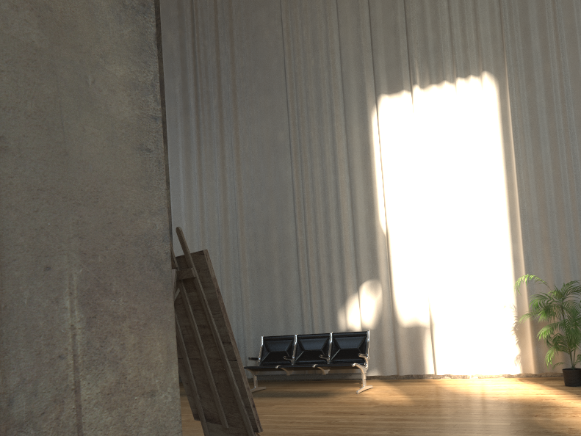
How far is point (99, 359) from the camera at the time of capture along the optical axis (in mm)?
2433

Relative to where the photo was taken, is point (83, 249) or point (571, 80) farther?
point (571, 80)

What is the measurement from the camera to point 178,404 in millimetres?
2798

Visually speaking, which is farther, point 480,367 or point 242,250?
point 242,250

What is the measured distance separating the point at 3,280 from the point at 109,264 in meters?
0.50

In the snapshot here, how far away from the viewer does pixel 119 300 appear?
2.58 m

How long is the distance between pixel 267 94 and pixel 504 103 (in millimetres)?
3945

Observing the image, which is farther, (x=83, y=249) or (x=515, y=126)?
(x=515, y=126)

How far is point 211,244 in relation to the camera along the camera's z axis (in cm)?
1151

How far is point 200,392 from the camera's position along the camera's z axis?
3531 mm

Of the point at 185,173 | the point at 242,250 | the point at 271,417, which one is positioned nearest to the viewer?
the point at 271,417

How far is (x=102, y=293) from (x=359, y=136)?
27.2 feet

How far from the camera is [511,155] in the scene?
30.5 ft

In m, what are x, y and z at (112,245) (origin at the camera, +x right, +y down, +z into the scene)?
(-0.71, 0.11, 2.59)

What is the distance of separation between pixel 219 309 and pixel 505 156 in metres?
7.21

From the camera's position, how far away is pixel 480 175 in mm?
9430

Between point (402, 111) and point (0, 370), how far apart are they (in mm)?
8735

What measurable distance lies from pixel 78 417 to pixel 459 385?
7.27 m

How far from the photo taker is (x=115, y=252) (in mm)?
2599

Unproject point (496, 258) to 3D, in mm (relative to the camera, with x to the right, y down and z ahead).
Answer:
(2969, 577, 9228)

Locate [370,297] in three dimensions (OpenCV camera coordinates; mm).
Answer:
(1259, 1253, 10055)

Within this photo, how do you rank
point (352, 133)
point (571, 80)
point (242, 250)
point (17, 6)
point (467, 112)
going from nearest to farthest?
point (17, 6) → point (571, 80) → point (467, 112) → point (352, 133) → point (242, 250)

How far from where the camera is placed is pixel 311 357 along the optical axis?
949 centimetres
